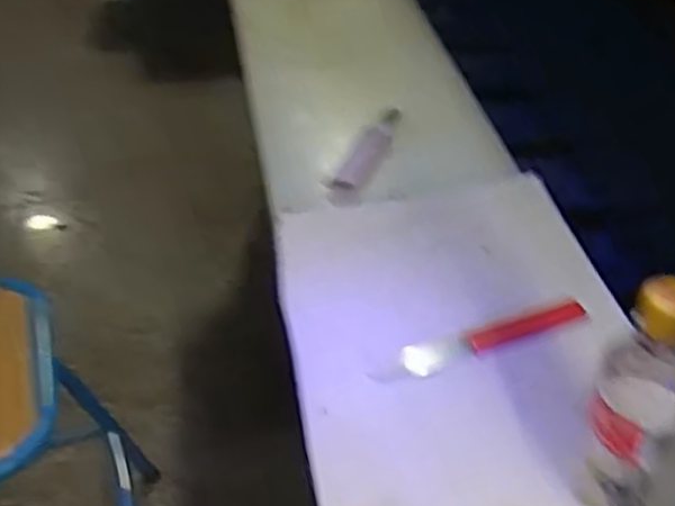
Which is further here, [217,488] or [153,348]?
[153,348]

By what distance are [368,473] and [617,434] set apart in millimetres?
161

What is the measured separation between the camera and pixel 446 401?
547mm

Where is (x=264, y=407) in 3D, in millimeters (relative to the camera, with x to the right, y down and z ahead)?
(-123, 276, 1475)

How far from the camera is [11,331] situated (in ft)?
3.54

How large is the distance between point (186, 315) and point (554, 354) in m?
1.32

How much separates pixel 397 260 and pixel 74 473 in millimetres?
932

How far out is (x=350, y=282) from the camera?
62.8 cm

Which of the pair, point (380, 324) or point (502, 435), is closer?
point (502, 435)

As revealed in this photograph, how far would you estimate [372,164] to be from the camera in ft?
2.55

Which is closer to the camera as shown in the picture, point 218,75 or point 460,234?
point 460,234

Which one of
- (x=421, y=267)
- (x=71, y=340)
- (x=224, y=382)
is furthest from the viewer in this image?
(x=71, y=340)

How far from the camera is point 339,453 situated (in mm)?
511

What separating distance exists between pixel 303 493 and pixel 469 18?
0.74 metres

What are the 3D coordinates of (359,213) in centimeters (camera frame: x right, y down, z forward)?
(2.2, -3.4, 71.2)

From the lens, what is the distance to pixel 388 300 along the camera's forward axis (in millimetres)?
618

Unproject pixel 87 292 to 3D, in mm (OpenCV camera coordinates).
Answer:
(-530, 90, 1870)

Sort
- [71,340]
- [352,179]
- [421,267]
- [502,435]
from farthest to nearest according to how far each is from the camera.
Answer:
[71,340] > [352,179] > [421,267] > [502,435]

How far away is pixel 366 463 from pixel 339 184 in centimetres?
32.2

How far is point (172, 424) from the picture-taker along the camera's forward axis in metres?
1.53

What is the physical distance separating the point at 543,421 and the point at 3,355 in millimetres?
788

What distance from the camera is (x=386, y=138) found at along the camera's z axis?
809 mm

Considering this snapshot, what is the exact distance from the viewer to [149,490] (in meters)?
1.36
